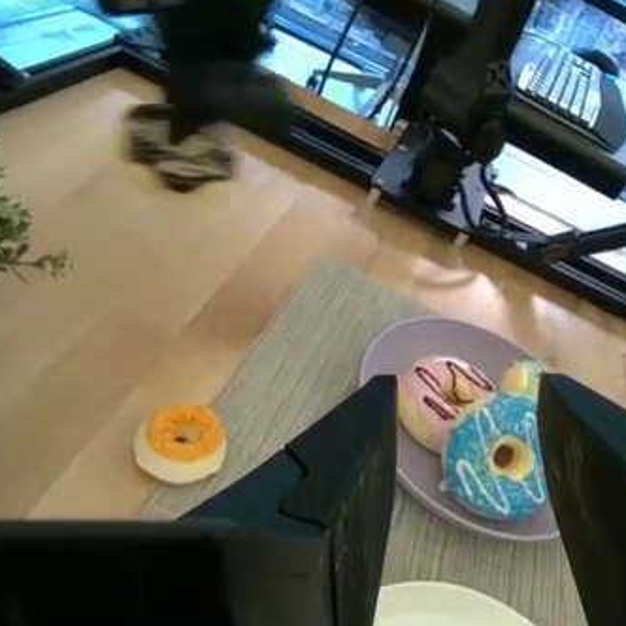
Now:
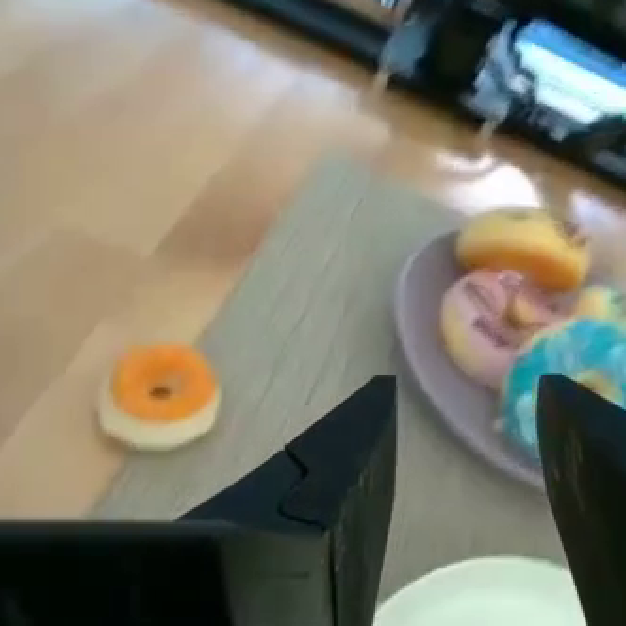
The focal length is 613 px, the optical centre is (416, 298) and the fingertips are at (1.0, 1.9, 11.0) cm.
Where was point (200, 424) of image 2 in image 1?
[210, 466]
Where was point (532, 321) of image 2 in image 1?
[470, 397]
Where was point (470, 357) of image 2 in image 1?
[420, 428]
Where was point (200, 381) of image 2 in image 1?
[213, 433]
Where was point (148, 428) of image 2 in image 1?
[171, 467]
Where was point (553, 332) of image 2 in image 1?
[479, 406]
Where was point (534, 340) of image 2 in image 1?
[465, 413]
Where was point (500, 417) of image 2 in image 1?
[444, 479]
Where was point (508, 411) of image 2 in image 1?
[450, 474]
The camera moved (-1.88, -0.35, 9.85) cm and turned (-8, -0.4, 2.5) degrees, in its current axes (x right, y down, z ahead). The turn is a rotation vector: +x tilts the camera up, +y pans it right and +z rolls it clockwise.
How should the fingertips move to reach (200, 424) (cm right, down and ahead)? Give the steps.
In image 1: (210, 466)
Lens distortion: small
Corrected for the turn = (210, 466) rotated by (8, 0.4, -2.5) degrees = (226, 385)
Disparity in y = 385 - 424 = -39 px
Pixels from centre = 385 - 298 = 87 px
Depth = (focal length * move down - pixels from centre * move ahead) / disparity = (613 * (-0.35) - 87 * 9.85) / (-39) = (-214.55 - 856.95) / (-39) = -1071.5 / (-39) = 27.5 cm
Right of the camera = (x - centre x) * depth / focal length = (200 - 416) * 27.5 / 613 = -9.7 cm
Down from the camera = (y - centre y) * depth / focal length = (424 - 298) * 27.5 / 613 = 5.7 cm
Offset = (right, down, depth) - fingertips = (-9.7, 5.7, 27.5) - (1.0, 1.9, 11.0) = (-10.7, 3.8, 16.5) cm
Between the fingers? no
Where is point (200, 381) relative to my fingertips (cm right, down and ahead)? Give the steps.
In image 1: (213, 433)
Lens distortion: small
Corrected for the turn = (213, 433) rotated by (8, 0.4, -2.5) degrees = (226, 354)
Disparity in y = 354 - 381 = -27 px
Pixels from centre = 354 - 298 = 56 px
Depth = (focal length * move down - pixels from centre * move ahead) / disparity = (613 * (-0.35) - 56 * 9.85) / (-27) = (-214.55 - 551.6) / (-27) = -766.15 / (-27) = 28.4 cm
Right of the camera = (x - centre x) * depth / focal length = (200 - 416) * 28.4 / 613 = -10.0 cm
Down from the camera = (y - centre y) * depth / focal length = (381 - 298) * 28.4 / 613 = 3.8 cm
Offset = (right, down, depth) - fingertips = (-10.0, 3.8, 28.4) - (1.0, 1.9, 11.0) = (-11.0, 1.9, 17.4) cm
Between the fingers? no
